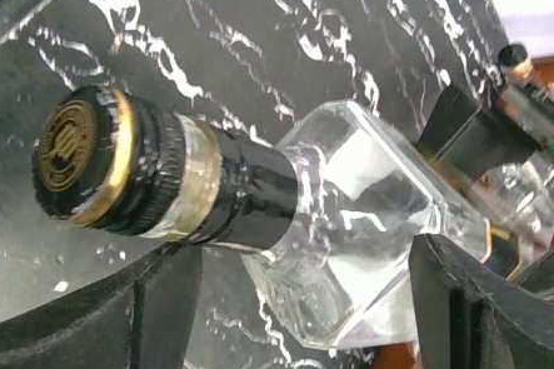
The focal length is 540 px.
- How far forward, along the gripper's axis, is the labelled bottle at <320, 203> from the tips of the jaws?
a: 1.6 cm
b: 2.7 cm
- a: 1.6 cm
